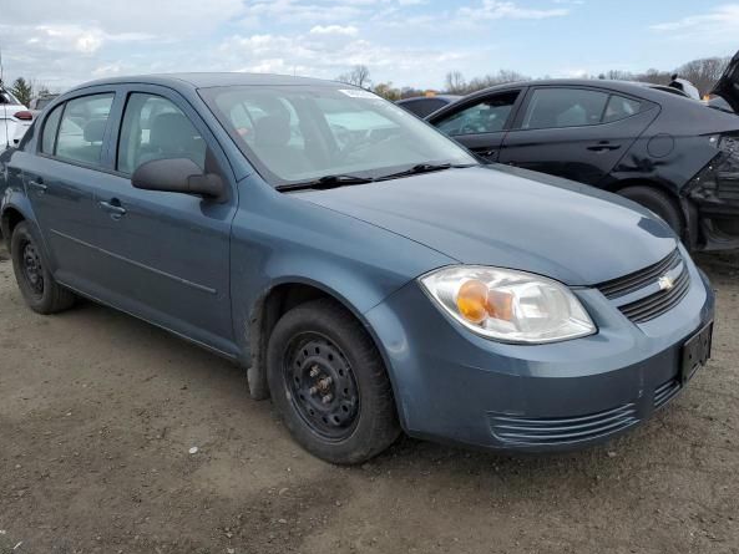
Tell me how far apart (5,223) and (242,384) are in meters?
2.44

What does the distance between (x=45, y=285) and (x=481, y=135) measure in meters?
3.59

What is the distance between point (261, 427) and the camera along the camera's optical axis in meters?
3.21

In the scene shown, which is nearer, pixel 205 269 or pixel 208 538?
pixel 208 538

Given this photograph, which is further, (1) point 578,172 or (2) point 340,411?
(1) point 578,172

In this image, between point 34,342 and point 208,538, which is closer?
point 208,538

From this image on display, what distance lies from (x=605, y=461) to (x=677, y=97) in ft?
11.1

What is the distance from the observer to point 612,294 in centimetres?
248

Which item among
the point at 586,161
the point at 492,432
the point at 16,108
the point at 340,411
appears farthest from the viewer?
the point at 16,108

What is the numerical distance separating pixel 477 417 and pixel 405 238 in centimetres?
68

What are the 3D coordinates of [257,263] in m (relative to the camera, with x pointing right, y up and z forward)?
(-0.47, 0.06, 2.88)

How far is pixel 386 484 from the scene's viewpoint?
8.91ft

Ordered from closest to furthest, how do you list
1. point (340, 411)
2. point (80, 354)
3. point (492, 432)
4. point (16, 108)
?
point (492, 432)
point (340, 411)
point (80, 354)
point (16, 108)

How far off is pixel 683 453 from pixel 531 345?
1072 millimetres

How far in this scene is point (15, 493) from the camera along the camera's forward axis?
2.73 metres

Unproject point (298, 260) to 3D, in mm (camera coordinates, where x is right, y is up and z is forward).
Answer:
(-279, 64, 2713)

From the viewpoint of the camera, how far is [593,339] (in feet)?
7.61

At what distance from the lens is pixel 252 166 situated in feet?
9.93

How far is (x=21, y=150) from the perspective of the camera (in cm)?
466

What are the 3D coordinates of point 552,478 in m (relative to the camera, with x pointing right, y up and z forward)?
(0.72, -0.80, 2.72)

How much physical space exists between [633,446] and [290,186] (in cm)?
182

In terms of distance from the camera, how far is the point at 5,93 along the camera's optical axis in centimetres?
736

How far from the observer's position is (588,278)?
8.00 ft
